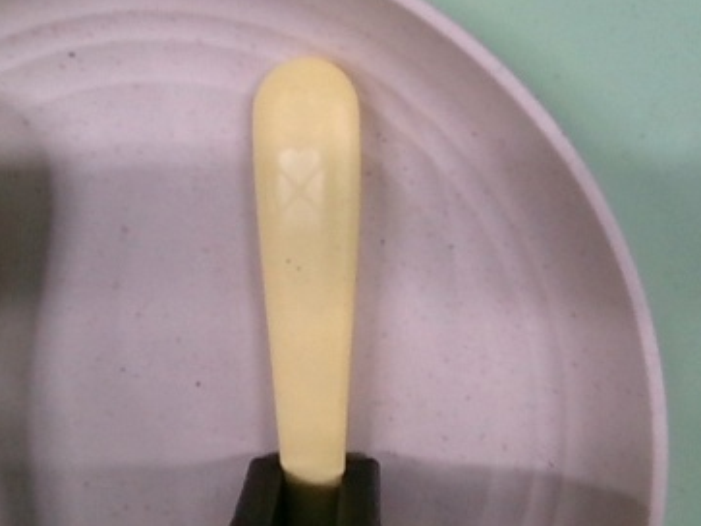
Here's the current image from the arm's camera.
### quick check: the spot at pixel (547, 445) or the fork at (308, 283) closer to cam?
Pretty sure it's the fork at (308, 283).

